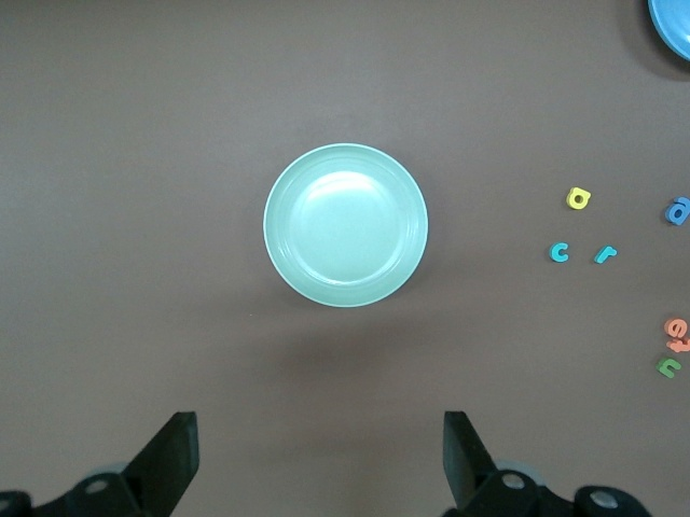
Query: Estimate depth: the point at 525,378. Report lengths in meters. Roughly is fine. Digits only.
Result: 0.56
Query: What distance separates the point at 653,488 from the camera (meters)? Roughly is fine. Digits only.
Result: 0.59
Query: Looking at this photo, is the point at 82,52 or the point at 632,478 farther from where the picture was taken?
Result: point at 632,478
Query: i need the depth for the point at 514,213
Report lengths in meters. Roughly is fine. Digits only.
Result: 0.53
Query: How far into the scene is the point at 182,157, counting from the camera (meters)? Roughly is fine. Digits only.
Result: 0.51
Query: camera to the point at 95,130 distance pls
Report lengths in meters. Roughly is fine. Digits only.
Result: 0.50
Query: What's the distance between the point at 514,213 and the point at 653,488 (meters)? Roughly is fine. Digits only.
Result: 0.45
